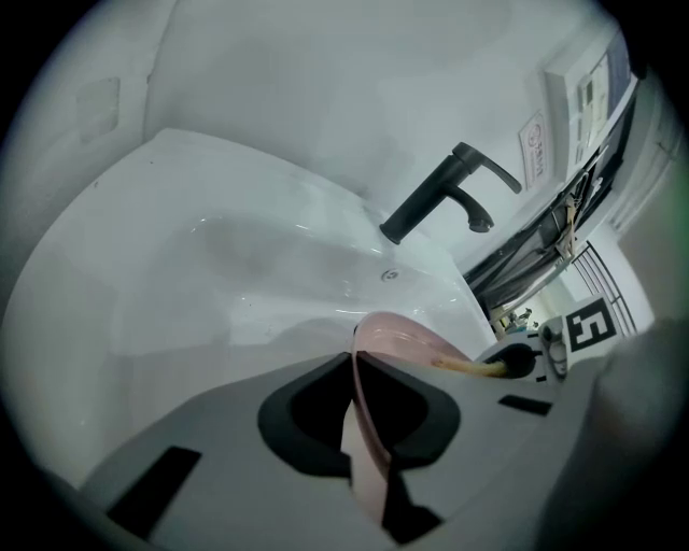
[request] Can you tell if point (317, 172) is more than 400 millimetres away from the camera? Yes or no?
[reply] no
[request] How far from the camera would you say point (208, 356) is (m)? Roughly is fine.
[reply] 0.12
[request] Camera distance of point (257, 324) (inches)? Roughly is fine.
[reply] 7
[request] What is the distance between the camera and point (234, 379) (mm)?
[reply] 128
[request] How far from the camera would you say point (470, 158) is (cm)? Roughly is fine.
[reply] 15
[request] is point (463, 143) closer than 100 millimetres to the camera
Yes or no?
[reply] no
